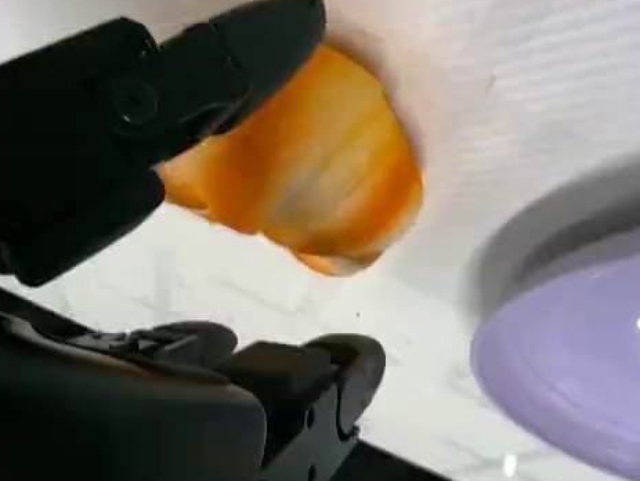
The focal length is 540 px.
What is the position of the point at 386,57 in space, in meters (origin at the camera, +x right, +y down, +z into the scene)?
(0.019, -0.053, 0.162)

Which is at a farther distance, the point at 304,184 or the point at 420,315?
the point at 420,315

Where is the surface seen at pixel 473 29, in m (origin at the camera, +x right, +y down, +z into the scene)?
(0.040, -0.055, 0.147)

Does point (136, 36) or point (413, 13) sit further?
point (413, 13)

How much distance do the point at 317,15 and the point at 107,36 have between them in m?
0.041

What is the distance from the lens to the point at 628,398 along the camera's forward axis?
9.74 inches

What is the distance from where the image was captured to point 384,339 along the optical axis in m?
0.299

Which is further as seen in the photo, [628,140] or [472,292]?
[472,292]

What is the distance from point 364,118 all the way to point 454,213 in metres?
0.061

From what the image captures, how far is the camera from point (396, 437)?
0.420 metres

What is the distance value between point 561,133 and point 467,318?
0.374 feet

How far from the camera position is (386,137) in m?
0.169

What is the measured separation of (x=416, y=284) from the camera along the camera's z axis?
0.810 ft

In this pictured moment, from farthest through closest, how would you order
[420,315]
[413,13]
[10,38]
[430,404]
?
[430,404] > [420,315] > [10,38] > [413,13]

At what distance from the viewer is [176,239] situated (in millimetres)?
289

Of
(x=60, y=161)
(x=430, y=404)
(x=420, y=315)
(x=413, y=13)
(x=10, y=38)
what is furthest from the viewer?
(x=430, y=404)

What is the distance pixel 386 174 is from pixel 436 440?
28.7 cm

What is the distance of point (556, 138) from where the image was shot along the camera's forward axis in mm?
166

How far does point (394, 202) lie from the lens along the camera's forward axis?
0.576 ft

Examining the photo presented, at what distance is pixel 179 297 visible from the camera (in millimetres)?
349

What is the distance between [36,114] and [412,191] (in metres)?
0.129

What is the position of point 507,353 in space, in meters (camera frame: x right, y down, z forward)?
(0.079, 0.048, 0.234)
